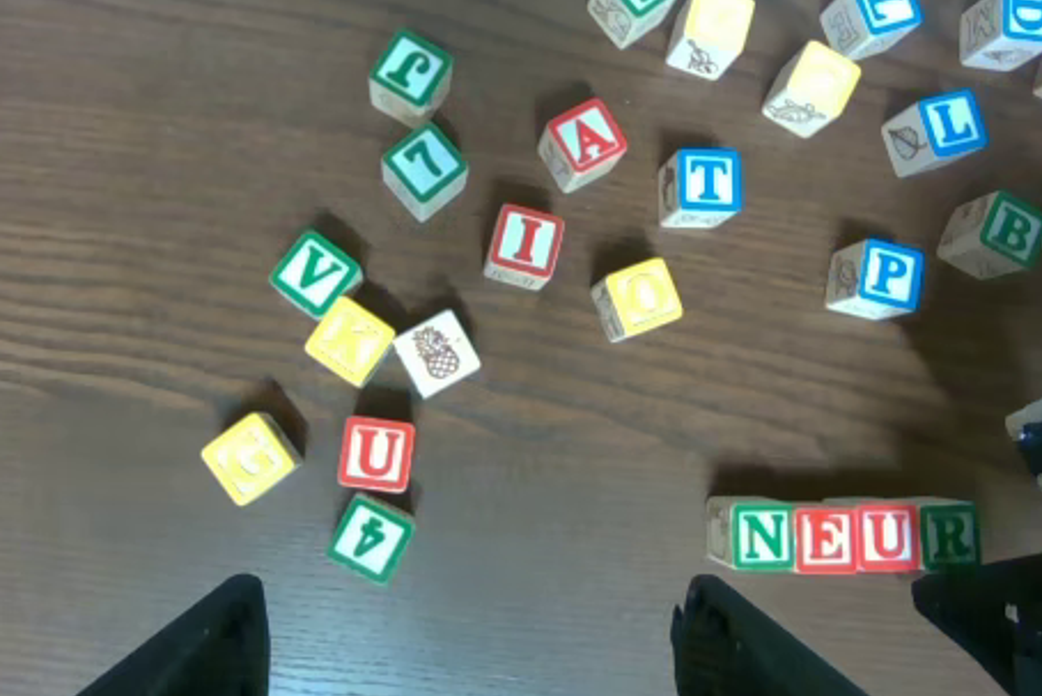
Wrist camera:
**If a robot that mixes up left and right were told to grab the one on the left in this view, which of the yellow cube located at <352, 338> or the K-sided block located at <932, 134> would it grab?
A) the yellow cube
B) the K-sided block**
B

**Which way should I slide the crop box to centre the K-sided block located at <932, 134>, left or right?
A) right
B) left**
A

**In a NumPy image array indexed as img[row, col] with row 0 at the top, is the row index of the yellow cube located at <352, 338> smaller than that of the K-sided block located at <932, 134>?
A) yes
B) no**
B

